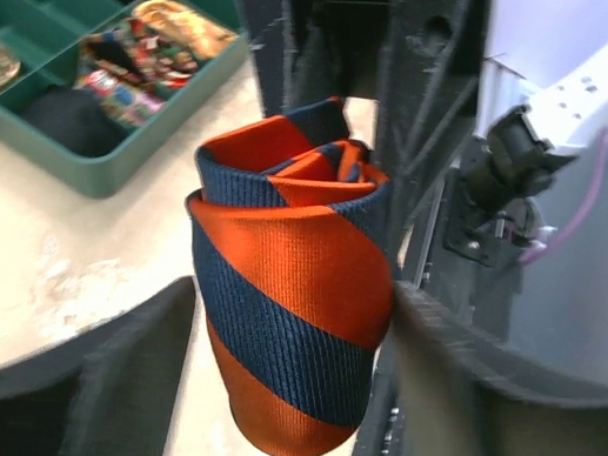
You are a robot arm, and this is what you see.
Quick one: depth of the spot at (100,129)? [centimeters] Maybe 41 cm.
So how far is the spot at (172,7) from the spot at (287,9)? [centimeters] I'd say 42 cm.
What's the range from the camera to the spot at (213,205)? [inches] The spot at (213,205) sits about 4 in away.
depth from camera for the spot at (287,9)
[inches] The spot at (287,9) sits about 5 in away.
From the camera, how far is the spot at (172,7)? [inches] 19 in, roughly.
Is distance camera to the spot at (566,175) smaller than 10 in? No
